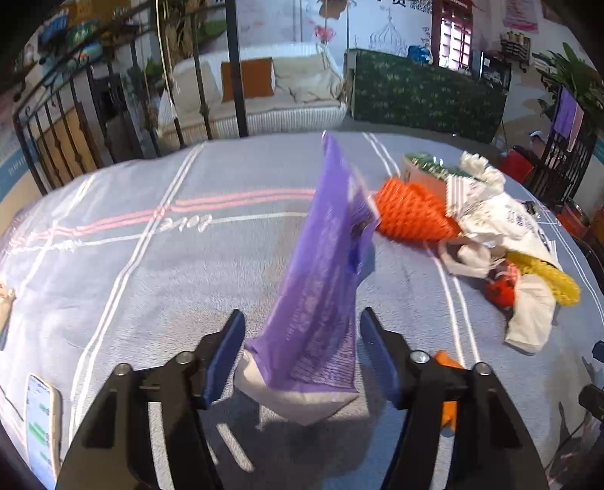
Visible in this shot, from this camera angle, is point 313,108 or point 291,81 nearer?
point 313,108

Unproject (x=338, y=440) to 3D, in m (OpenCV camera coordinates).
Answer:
(0.020, 0.101, 0.094)

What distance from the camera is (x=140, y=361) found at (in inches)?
4.94

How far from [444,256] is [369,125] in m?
2.01

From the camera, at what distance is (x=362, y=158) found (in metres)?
0.29

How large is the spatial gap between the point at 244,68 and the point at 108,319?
1.67m

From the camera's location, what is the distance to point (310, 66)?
115.6 centimetres

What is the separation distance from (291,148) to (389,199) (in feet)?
0.64

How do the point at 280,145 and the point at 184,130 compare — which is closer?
the point at 280,145

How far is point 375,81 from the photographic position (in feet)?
4.97

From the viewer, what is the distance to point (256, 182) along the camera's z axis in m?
0.26

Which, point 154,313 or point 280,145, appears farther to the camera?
point 280,145

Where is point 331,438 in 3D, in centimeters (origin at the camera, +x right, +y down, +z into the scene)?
(1.6, 10.0, 9.5)

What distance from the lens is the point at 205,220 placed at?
0.705 feet

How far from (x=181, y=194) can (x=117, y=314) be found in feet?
0.54

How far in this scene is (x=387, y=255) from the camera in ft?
0.59

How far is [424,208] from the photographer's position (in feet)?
0.53
